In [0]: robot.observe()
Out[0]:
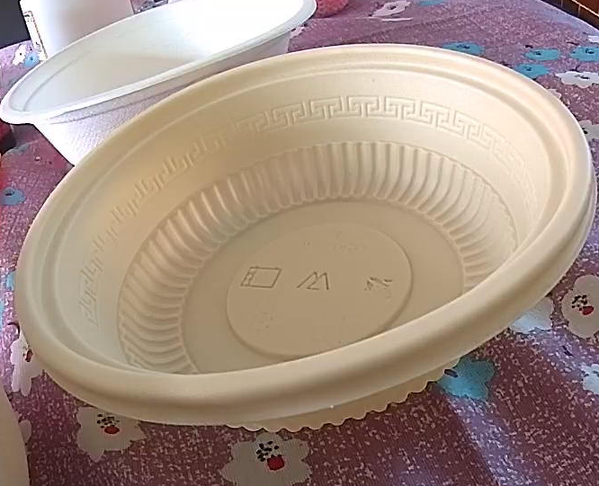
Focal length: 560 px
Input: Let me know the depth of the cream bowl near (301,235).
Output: around 0.183 m
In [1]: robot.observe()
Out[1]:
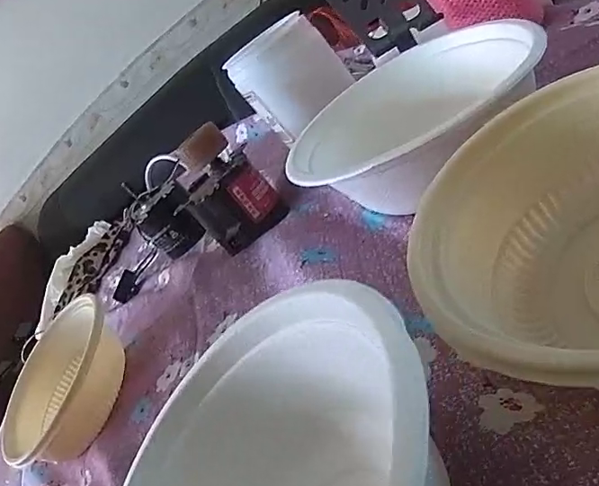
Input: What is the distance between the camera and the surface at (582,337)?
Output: around 0.161 m
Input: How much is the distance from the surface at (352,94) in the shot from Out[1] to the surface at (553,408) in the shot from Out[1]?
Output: around 0.250 m
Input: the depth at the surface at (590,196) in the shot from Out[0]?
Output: around 0.105 m
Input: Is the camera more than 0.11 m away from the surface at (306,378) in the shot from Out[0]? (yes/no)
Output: no
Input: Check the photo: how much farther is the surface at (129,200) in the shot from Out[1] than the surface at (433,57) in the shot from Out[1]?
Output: around 1.374 m
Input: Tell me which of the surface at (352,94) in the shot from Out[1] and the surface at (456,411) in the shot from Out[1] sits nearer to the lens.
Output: the surface at (456,411) in the shot from Out[1]
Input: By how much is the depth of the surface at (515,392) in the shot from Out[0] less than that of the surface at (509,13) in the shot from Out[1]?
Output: 0.259 m
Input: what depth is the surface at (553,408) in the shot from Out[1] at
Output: around 0.149 m
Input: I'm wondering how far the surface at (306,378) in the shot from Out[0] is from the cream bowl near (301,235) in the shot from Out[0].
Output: around 0.104 m
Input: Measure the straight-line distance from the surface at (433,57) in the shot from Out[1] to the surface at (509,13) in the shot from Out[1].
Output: around 0.110 m
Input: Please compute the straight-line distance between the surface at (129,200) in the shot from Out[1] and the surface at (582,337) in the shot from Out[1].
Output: around 1.675 m
